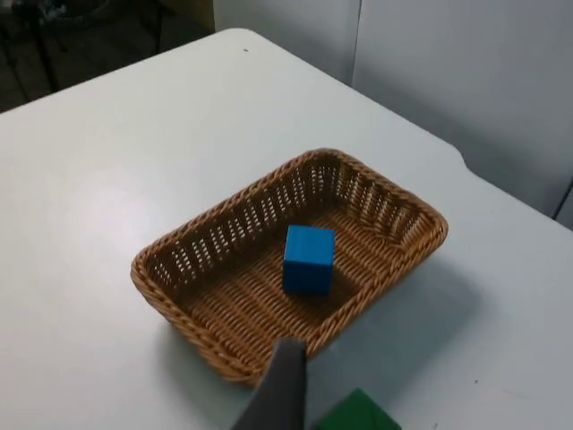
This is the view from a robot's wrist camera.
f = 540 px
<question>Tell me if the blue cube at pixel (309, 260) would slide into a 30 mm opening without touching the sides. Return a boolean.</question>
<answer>False</answer>
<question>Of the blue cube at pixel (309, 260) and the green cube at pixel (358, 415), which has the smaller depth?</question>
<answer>Between the blue cube at pixel (309, 260) and the green cube at pixel (358, 415), the one closer to the camera is the green cube.</answer>
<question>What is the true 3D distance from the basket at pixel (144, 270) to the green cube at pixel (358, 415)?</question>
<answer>The straight-line distance between the basket at pixel (144, 270) and the green cube at pixel (358, 415) is 236 mm.</answer>
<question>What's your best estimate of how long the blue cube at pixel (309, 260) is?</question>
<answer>The estimated length of the blue cube at pixel (309, 260) is 72 mm.</answer>
